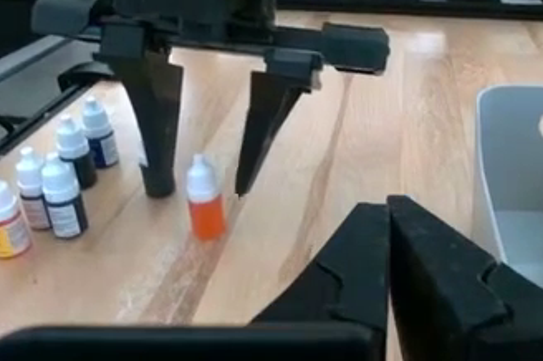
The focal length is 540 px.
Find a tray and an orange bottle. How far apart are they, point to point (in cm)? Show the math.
Tray: pixel (527, 164), depth ≈ 30.4 cm
Orange bottle: pixel (204, 194), depth ≈ 29.0 cm
Offset in the image plane ≈ 17.9 cm
Depth offset = 30.4 - 29.0 = 1.4 cm
Distance = √(offset in the image plane² + depth offset²) = √(17.9² + 1.4²) = 18.0 cm
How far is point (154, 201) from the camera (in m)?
0.332
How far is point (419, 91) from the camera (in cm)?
47.3
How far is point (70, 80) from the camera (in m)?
0.500
